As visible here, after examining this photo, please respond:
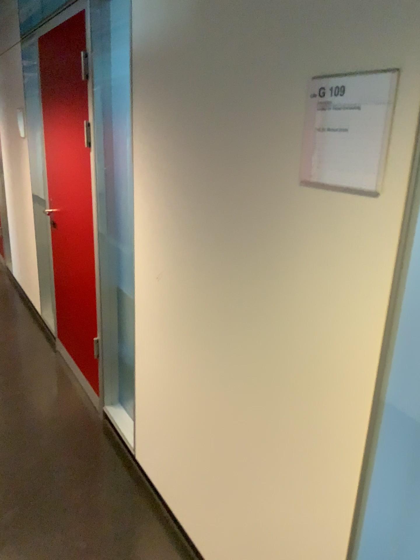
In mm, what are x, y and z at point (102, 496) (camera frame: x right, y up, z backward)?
(-479, -1004, -2080)

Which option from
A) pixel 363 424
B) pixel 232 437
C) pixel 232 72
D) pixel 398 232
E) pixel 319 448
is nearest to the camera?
pixel 398 232

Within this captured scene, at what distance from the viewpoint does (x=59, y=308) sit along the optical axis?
303 cm

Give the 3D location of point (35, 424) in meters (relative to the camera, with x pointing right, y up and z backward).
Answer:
(-0.97, -0.84, -2.56)

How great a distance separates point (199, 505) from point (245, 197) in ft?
3.84

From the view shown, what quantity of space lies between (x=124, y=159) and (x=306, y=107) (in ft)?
4.49

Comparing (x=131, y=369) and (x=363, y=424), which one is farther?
(x=131, y=369)

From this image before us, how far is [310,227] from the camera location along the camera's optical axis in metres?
1.03

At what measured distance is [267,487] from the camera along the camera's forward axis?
1301mm

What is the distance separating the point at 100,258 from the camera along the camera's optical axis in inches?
96.2

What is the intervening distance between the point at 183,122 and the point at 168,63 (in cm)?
22

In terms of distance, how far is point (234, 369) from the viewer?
54.3 inches

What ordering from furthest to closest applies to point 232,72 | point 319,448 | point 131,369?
point 131,369, point 232,72, point 319,448

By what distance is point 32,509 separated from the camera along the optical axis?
1.98 metres

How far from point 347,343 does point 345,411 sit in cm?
16

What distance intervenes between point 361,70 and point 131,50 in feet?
3.68

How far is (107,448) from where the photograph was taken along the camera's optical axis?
7.86ft

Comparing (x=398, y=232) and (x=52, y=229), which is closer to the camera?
(x=398, y=232)

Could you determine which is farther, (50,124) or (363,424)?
(50,124)

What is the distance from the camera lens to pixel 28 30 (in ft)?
10.2

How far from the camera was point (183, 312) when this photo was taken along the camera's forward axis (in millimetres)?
1604

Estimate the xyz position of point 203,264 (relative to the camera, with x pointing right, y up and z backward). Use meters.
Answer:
(-0.02, 0.03, -1.45)

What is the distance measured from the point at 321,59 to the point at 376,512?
95 centimetres
